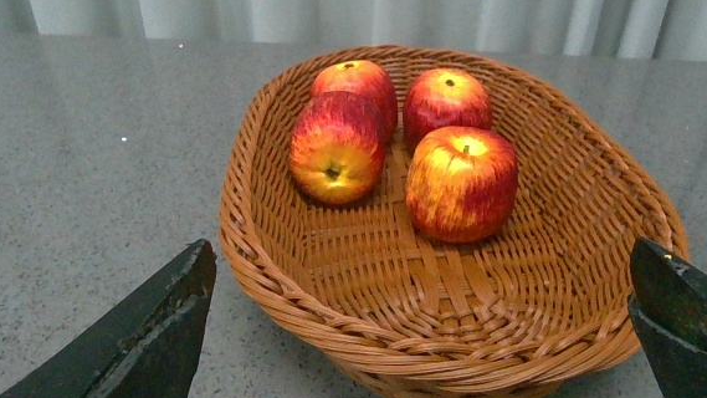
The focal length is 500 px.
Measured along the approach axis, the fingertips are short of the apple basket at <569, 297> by 115mm.
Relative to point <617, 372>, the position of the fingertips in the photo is higher.
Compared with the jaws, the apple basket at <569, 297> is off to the right.
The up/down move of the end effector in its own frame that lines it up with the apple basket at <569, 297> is 140mm down.
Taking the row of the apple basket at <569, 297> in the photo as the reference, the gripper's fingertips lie above it.
